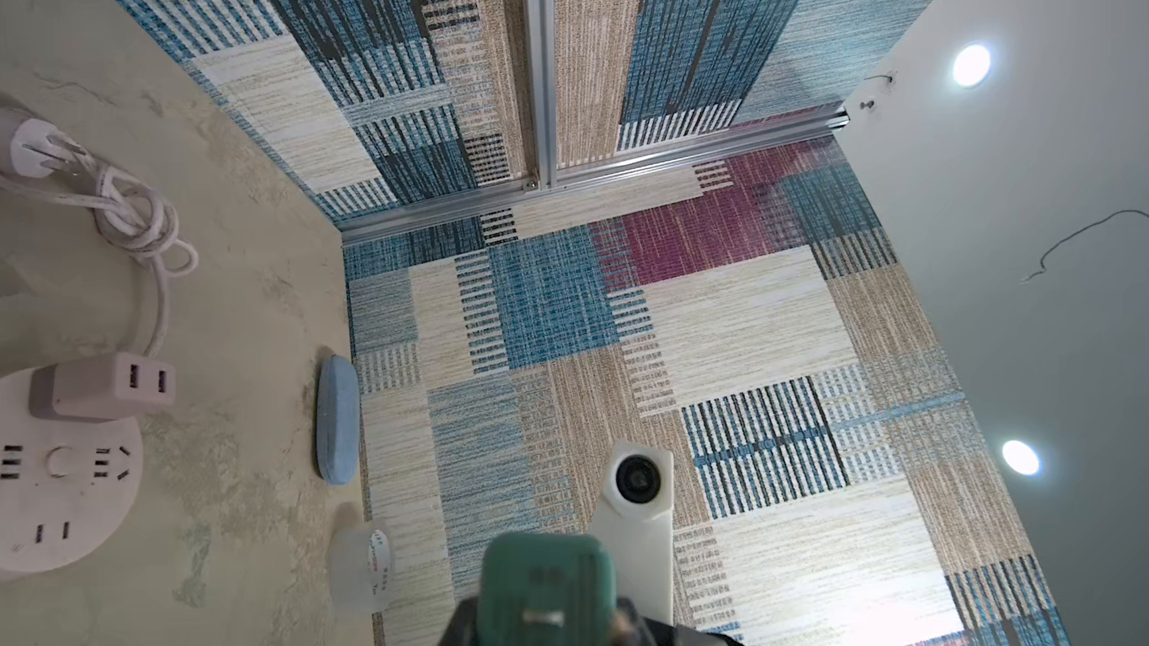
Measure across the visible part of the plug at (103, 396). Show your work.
Real size ~ 3.6 cm
Opposite edges: (96, 356), (108, 419)
Apparent size = sqrt((108 - 96)**2 + (419 - 356)**2) = 64 px
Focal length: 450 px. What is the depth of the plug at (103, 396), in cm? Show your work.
Depth = focal length * real size / apparent size = 450 * 3.6 / 64 = 25.3 cm
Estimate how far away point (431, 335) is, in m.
0.773
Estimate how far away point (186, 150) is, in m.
0.435
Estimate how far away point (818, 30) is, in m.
0.632
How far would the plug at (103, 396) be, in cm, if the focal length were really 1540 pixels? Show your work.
Depth = focal length * real size / apparent size = 1540 * 3.6 / 64 = 86.6 cm
